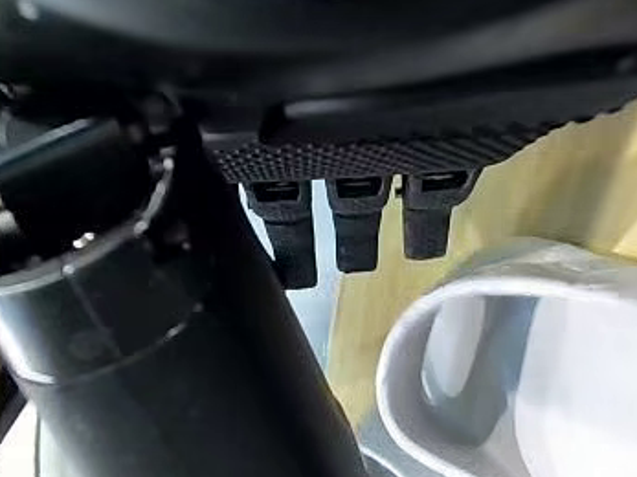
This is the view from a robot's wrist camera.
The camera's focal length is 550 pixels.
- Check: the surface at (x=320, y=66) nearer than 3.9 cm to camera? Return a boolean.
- false
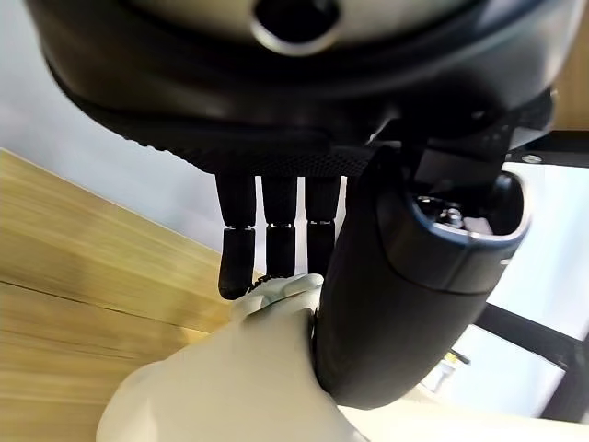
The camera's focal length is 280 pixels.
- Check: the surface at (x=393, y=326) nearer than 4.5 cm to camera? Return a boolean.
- false
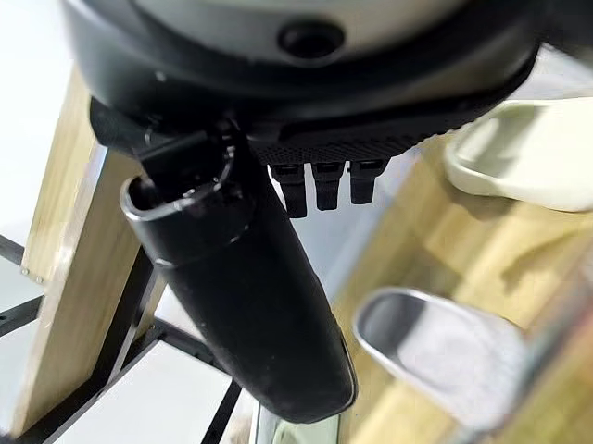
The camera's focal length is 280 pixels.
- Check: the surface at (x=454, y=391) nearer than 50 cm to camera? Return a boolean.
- true
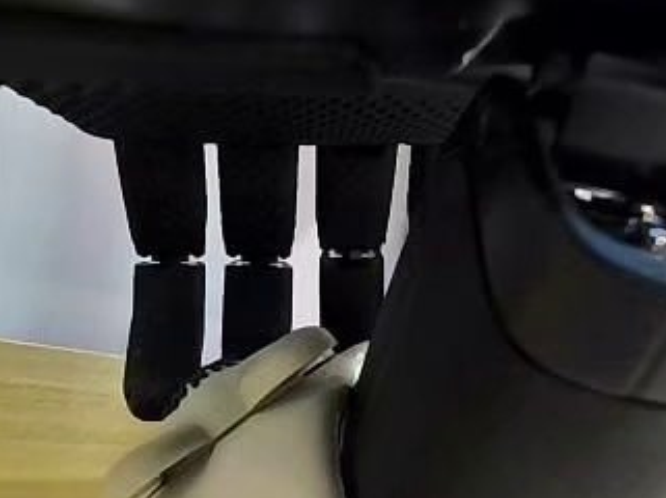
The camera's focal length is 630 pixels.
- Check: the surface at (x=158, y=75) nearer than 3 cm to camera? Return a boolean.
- false
